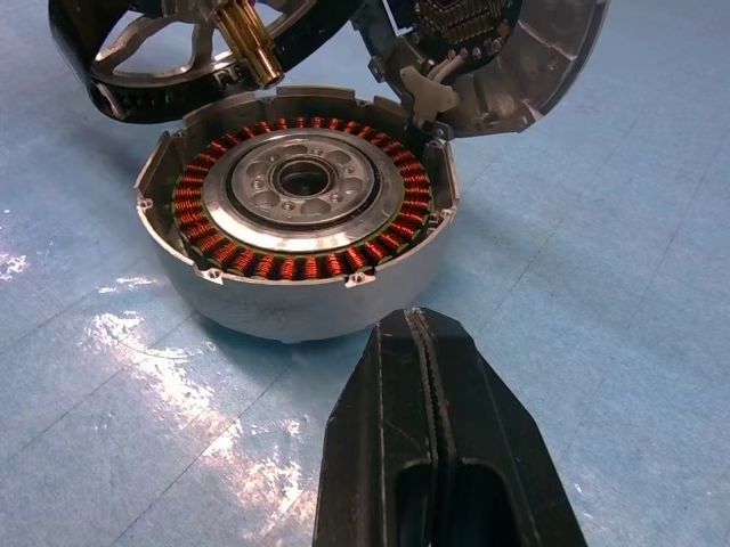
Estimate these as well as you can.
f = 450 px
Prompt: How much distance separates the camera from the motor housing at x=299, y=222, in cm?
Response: 13.6cm, roughly.

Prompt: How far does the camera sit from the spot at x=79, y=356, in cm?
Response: 13.3cm from the camera.

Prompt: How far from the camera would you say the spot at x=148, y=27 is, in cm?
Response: 15.6cm.

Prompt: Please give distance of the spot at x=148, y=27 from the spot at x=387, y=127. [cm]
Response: They're about 9.1cm apart.

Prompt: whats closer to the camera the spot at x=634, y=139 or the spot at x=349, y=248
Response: Going with the spot at x=349, y=248.

